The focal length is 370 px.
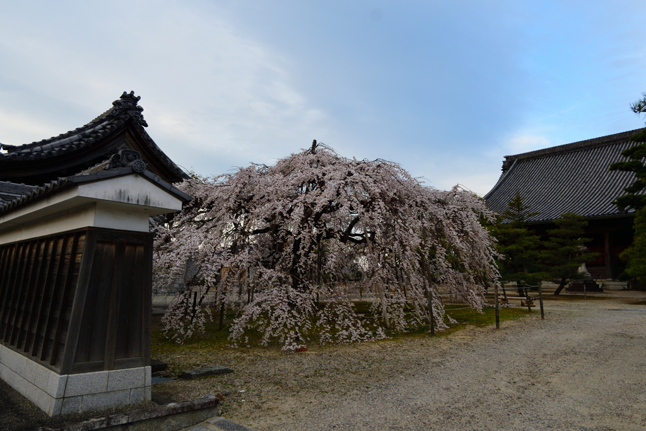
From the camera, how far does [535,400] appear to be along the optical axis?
177 inches

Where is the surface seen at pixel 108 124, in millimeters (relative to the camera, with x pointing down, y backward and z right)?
(-2136, -8789, -5037)

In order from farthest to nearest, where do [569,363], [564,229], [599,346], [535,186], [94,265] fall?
[535,186]
[564,229]
[599,346]
[569,363]
[94,265]

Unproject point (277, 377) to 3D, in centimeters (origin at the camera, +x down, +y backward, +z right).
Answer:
(239, -551, -66)

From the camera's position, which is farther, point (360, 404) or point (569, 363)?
point (569, 363)

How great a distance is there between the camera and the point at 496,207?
78.3ft

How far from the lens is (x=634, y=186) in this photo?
13.7 meters

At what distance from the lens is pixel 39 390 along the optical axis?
12.2ft

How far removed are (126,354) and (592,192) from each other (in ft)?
77.5

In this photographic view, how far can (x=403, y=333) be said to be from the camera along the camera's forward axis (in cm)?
890

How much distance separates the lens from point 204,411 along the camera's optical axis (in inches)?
149

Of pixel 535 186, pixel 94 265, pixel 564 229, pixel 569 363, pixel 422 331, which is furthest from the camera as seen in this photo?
pixel 535 186

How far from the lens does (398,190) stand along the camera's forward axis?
858 centimetres

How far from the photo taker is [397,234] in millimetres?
8039

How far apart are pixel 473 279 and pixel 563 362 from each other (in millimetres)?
4157

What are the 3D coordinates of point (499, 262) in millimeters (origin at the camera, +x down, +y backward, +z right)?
(2047, -16172, 7630)

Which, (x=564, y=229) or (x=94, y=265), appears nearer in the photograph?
(x=94, y=265)

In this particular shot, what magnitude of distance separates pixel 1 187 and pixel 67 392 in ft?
19.1

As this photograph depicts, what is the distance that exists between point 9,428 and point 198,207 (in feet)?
21.0

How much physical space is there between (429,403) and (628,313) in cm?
998

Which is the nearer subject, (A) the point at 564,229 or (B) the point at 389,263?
(B) the point at 389,263

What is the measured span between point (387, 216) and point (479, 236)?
295 centimetres

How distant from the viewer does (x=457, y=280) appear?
9750 mm
